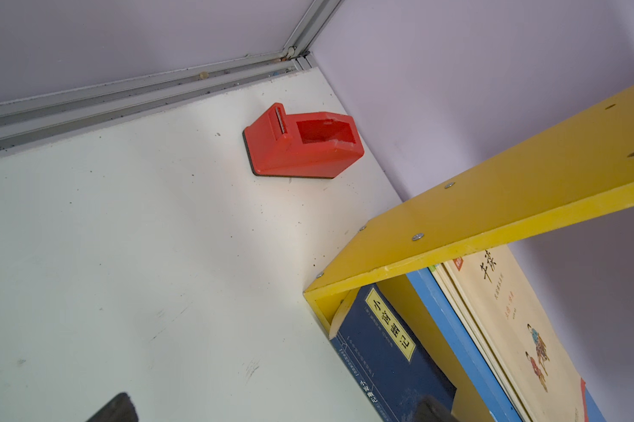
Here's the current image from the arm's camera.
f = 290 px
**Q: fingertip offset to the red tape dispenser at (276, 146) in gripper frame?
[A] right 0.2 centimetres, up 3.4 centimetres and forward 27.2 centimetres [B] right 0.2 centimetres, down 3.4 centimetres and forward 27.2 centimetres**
A

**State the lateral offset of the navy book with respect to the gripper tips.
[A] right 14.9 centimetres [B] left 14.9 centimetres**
A

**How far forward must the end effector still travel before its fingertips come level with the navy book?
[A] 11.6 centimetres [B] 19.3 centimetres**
B

